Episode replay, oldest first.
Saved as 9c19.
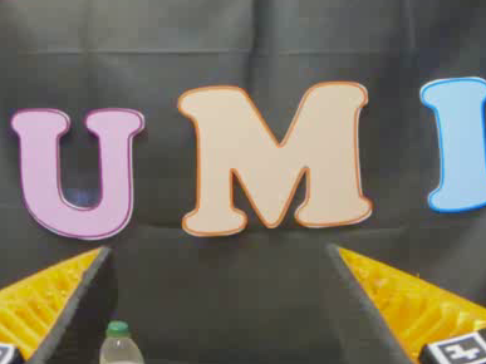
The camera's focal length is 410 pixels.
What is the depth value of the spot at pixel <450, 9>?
692 mm

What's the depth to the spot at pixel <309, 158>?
714 mm

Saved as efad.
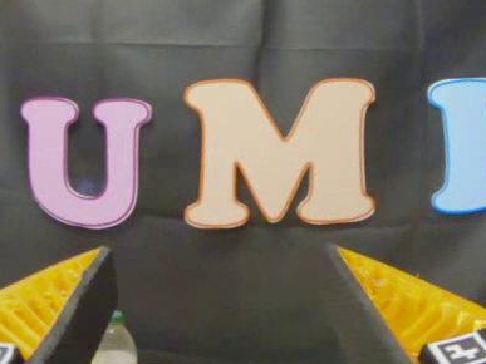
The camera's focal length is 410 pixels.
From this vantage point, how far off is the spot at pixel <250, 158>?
719 mm

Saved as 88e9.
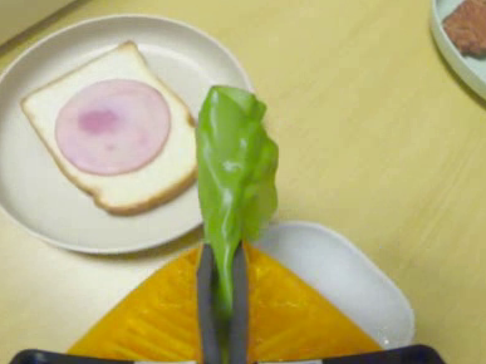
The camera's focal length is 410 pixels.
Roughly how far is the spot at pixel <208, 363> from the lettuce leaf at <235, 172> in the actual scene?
77 mm

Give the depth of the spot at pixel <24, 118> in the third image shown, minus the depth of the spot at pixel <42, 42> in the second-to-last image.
-471 mm

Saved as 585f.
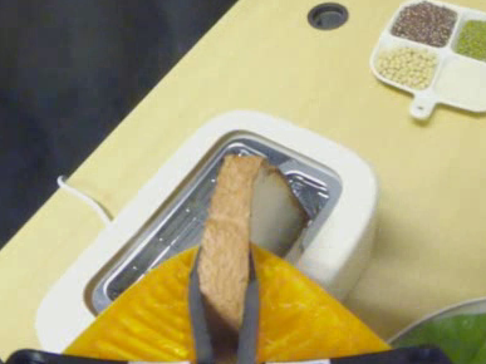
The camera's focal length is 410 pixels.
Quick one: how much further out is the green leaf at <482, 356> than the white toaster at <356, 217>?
51 mm

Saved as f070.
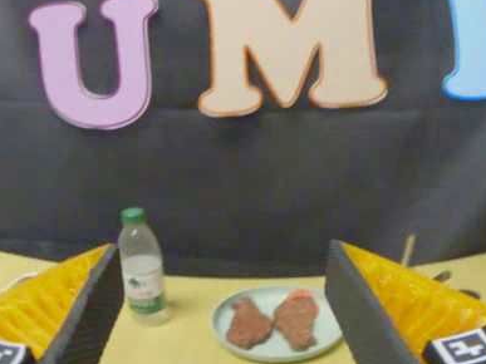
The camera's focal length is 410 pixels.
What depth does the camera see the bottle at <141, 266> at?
573 mm

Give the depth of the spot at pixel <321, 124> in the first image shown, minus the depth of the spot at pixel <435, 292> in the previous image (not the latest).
396 mm

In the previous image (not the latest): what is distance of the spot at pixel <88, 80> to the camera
646 mm

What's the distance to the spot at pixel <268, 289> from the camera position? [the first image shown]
740 mm

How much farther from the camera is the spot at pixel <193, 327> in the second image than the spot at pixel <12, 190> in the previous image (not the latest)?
101 mm

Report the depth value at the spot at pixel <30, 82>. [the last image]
750 mm

